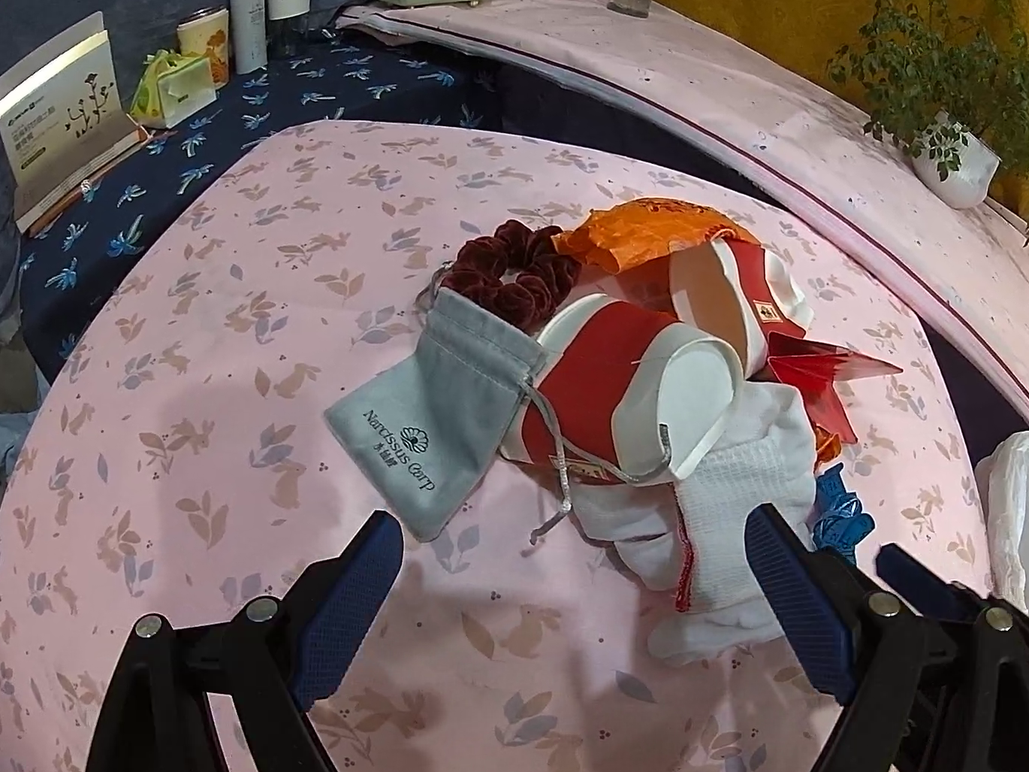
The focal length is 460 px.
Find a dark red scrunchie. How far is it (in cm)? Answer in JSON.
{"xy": [509, 268], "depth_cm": 25.2}
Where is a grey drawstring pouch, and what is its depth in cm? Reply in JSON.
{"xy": [434, 411], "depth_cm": 20.2}
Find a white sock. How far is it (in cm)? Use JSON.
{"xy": [727, 516], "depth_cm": 16.0}
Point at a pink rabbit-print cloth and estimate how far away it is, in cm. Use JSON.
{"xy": [216, 464], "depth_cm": 17.1}
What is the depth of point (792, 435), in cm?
16.5
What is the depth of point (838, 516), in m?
0.186
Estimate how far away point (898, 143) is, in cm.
53.9
